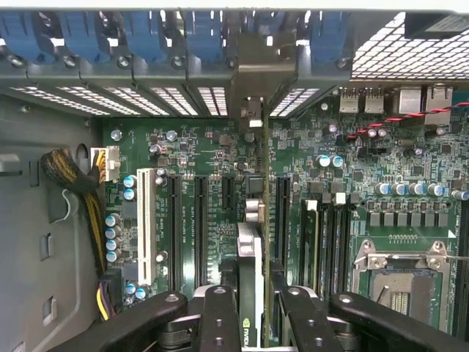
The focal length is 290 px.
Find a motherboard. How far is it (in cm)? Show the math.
Position in the image: (363, 210)
Edges: (105, 191), (464, 220)
Size in the image = √((464 - 105)² + (220 - 191)²) = 360 px
Actual size ≈ 27.8 cm
Distance = focal length · actual size / size in the image = 290 · 27.8 / 360 = 22.4 cm
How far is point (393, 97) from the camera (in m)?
0.19
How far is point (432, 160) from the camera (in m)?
0.22
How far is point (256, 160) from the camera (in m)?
0.22
